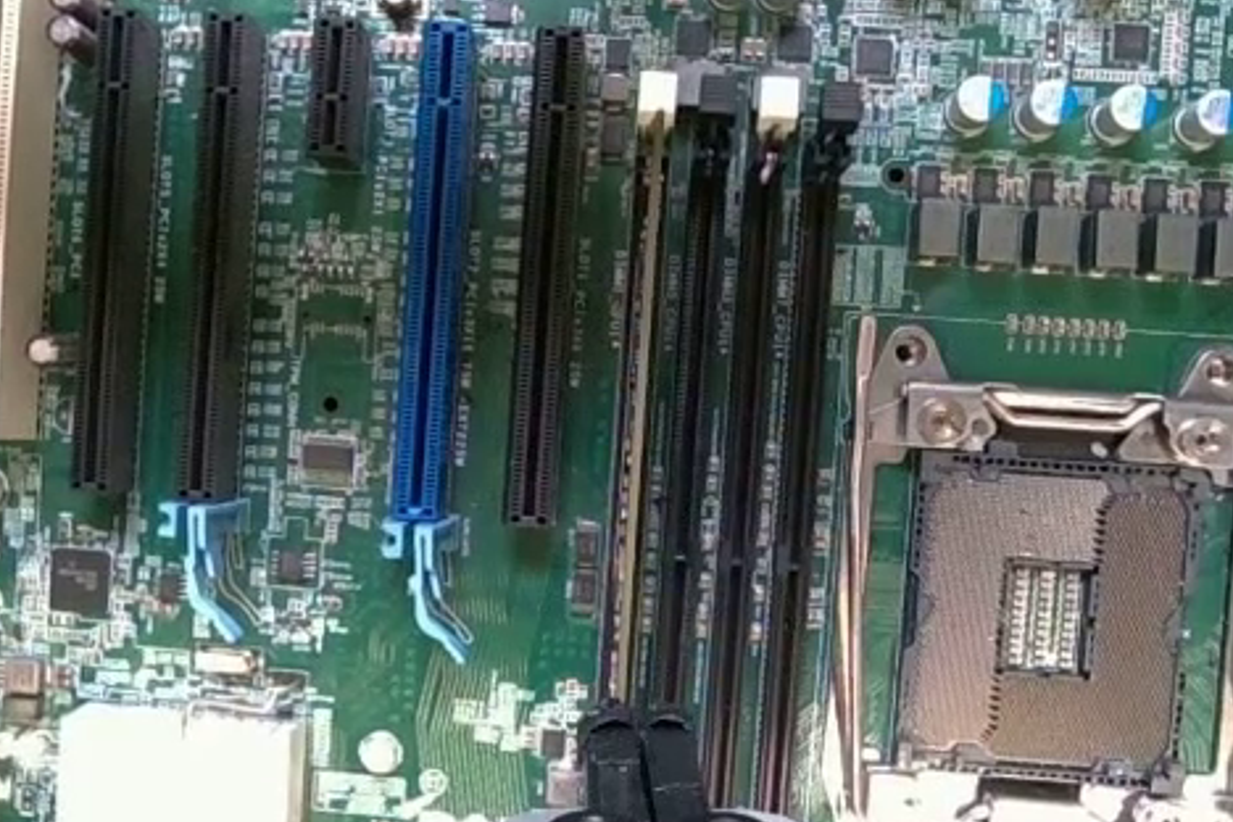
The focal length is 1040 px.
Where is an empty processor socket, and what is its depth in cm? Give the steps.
Pixel: (1044, 604)
Opposite edges: (1036, 772), (1058, 462)
Size in the image = sqrt((1058 - 1036)^2 + (772 - 462)^2) = 311 px
Actual size ≈ 5.7 cm
Depth = focal length * actual size / size in the image = 1040 * 5.7 / 311 = 19.1 cm
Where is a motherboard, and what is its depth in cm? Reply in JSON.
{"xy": [346, 364], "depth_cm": 19.8}
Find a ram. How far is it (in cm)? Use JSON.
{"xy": [638, 391], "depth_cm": 19.2}
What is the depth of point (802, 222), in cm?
18.9
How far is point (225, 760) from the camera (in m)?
0.19
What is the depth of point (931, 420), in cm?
18.6
